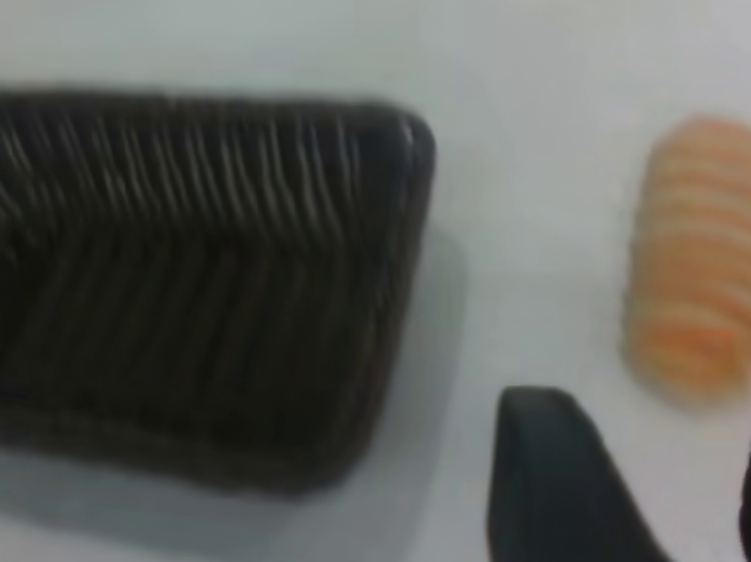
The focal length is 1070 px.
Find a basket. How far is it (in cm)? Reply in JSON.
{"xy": [133, 275], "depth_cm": 61.3}
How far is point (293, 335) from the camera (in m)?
0.559
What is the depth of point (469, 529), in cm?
48.1
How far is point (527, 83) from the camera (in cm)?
63.0
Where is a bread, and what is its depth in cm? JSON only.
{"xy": [706, 275], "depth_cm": 47.4}
